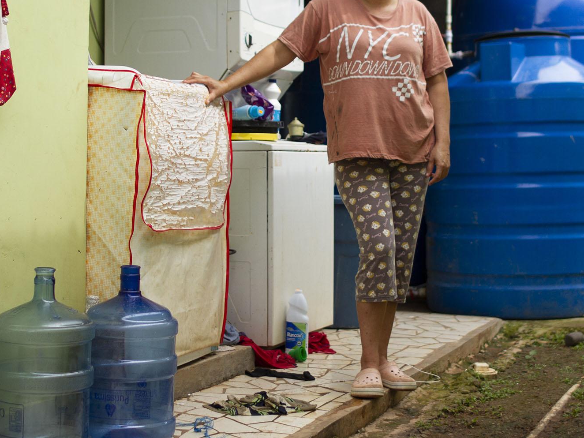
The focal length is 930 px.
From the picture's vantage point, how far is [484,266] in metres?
6.03

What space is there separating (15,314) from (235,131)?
176cm

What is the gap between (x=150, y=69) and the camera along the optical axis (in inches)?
192

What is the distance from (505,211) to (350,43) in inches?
104

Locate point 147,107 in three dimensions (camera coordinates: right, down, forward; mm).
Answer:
(-532, -411, 3423)

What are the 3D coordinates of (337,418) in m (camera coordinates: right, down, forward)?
(0.17, 0.74, 3.52)

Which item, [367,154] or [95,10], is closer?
[367,154]

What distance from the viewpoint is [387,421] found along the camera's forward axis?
3868mm

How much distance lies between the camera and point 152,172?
11.3 ft

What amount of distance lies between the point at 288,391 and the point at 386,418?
1.38ft

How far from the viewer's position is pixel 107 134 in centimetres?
340

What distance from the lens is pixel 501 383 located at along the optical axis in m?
4.50

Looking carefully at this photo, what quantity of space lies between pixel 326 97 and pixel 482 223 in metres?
2.49

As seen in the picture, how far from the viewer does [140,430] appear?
10.2ft

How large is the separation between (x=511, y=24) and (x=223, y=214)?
3714 mm

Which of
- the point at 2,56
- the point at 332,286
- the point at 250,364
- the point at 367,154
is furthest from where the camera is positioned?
the point at 332,286

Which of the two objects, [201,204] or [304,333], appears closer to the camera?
[201,204]

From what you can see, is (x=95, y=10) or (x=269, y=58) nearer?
(x=269, y=58)

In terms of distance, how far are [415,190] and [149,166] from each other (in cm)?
111

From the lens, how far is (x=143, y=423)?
3.12 m

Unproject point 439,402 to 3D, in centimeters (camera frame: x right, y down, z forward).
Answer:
(65, 81, 416)

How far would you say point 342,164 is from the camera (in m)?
3.80

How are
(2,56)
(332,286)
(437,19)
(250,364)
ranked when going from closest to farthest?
(2,56) < (250,364) < (332,286) < (437,19)
